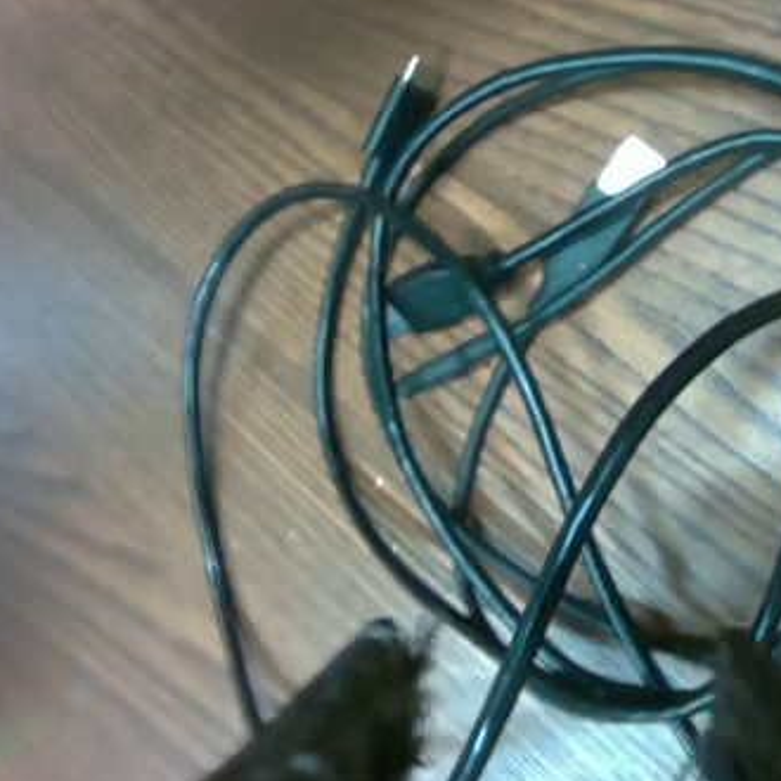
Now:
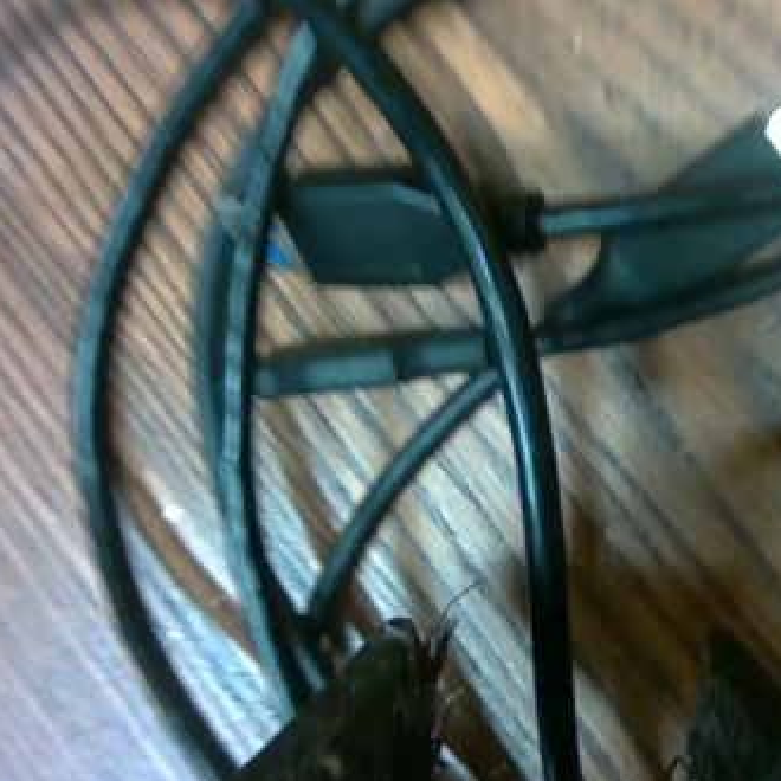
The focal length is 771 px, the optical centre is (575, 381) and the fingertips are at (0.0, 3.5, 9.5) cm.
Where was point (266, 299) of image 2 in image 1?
[396, 351]
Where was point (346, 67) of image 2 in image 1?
[403, 223]
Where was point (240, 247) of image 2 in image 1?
[374, 326]
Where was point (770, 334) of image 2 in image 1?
[642, 284]
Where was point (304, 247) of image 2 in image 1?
[402, 314]
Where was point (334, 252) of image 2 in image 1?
[418, 312]
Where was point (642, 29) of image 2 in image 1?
[537, 153]
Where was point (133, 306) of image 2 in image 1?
[337, 380]
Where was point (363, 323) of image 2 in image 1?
[443, 346]
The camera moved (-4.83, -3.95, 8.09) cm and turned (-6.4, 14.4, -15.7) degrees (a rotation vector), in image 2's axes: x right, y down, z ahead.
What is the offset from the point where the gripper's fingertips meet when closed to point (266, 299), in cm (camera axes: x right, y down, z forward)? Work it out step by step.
In image 1: (396, 351)
Lens distortion: small
Without the rotation = (396, 351) rotated by (6.4, -14.4, 15.7) degrees = (202, 176)
Disparity in y = 176 - 299 = -123 px
Pixels from centre = 176 - 381 = -205 px
Depth = (focal length * move down - pixels from centre * move ahead) / disparity = (771 * (-3.95) - (-205) * 8.09) / (-123) = (-3045.45 - (-1658.45)) / (-123) = -1387 / (-123) = 11.3 cm
Right of the camera = (x - centre x) * depth / focal length = (266 - 575) * 11.3 / 771 = -4.5 cm
Down from the camera = (y - centre y) * depth / focal length = (299 - 381) * 11.3 / 771 = -1.2 cm
From the fingertips = (right, down, depth) - fingertips = (-4.5, -1.2, 11.3) - (0.0, 3.5, 9.5) = (-4.5, -4.7, 1.8) cm
Would the fingertips close on that exact spot? no
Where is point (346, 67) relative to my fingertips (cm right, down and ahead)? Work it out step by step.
In image 1: (403, 223)
Lens distortion: small
Without the rotation = (403, 223) rotated by (6.4, -14.4, 15.7) degrees = (245, 38)
Disparity in x = 245 - 346 = -101 px
Pixels from centre = 245 - 575 = -330 px
Depth = (focal length * move right - pixels from centre * move ahead) / disparity = (771 * (-4.83) - (-330) * 8.09) / (-101) = (-3723.93 - (-2669.7)) / (-101) = -1054.23 / (-101) = 10.4 cm
Right of the camera = (x - centre x) * depth / focal length = (346 - 575) * 10.4 / 771 = -3.1 cm
Down from the camera = (y - centre y) * depth / focal length = (67 - 381) * 10.4 / 771 = -4.2 cm
From the fingertips = (right, down, depth) - fingertips = (-3.1, -4.2, 10.4) - (0.0, 3.5, 9.5) = (-3.1, -7.7, 0.9) cm
Would the fingertips close on that exact spot? no
